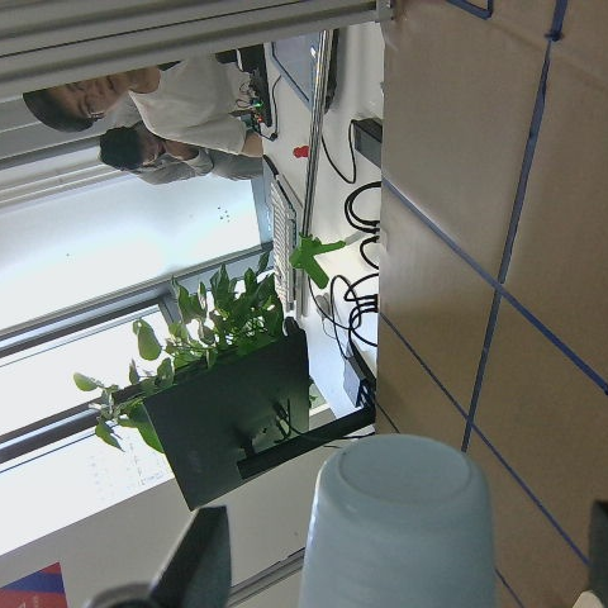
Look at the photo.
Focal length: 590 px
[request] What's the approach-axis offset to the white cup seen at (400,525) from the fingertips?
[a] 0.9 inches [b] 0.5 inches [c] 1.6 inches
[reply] [b]
